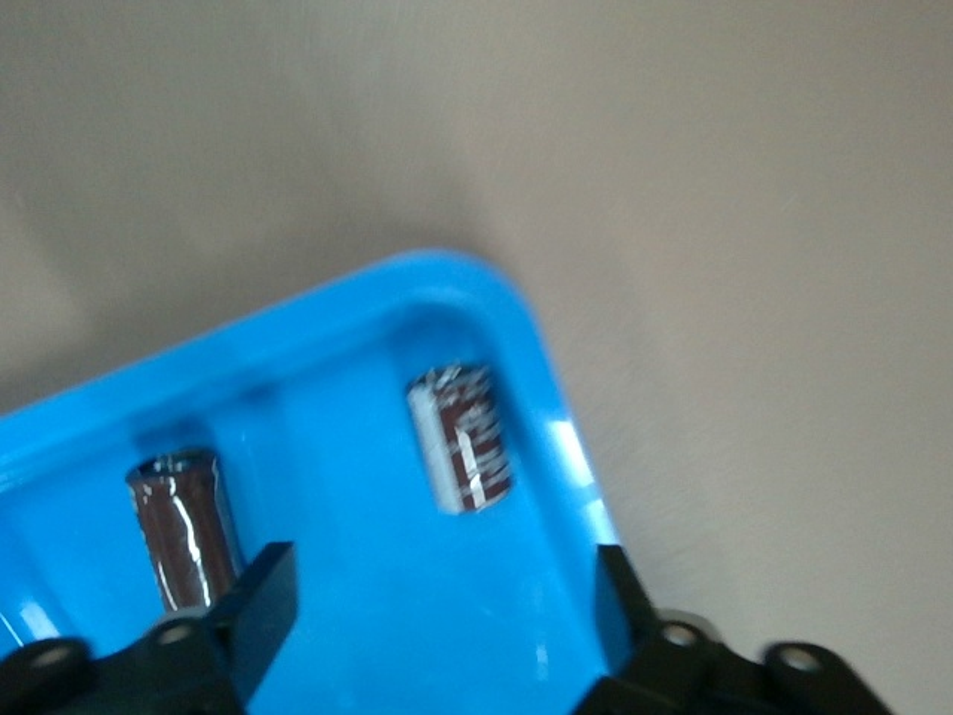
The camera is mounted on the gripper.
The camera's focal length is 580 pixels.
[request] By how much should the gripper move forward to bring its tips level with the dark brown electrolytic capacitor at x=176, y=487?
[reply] Something like 1.2 inches.
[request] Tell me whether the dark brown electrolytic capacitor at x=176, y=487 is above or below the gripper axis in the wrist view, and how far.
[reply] Just 0.7 inches up.
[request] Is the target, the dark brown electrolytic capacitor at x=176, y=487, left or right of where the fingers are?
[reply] Left, no doubt.
